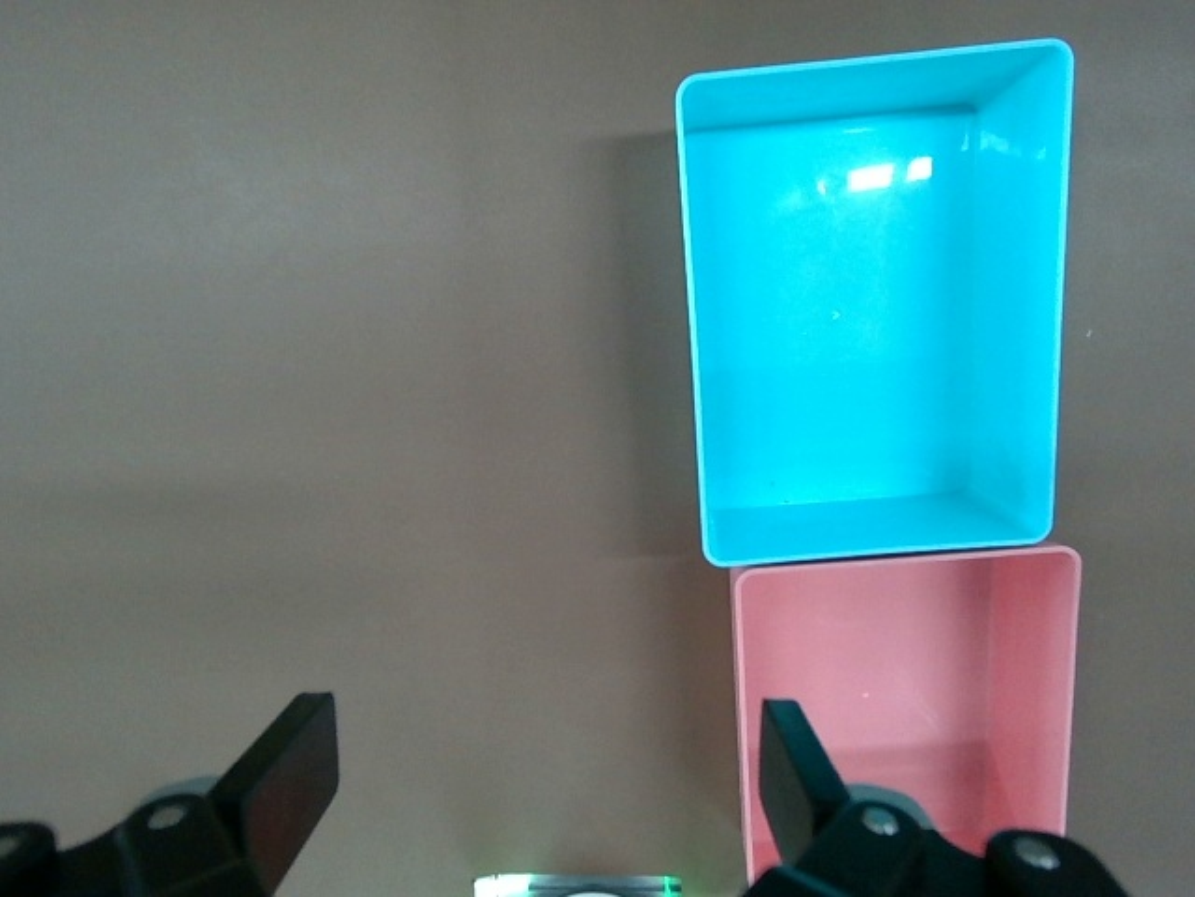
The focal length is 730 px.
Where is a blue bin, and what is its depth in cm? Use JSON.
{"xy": [872, 204], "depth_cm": 54.5}
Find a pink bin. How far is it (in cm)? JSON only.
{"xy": [927, 664], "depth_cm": 61.4}
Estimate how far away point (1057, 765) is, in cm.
53.6
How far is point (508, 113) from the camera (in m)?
0.540
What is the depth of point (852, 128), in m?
0.534
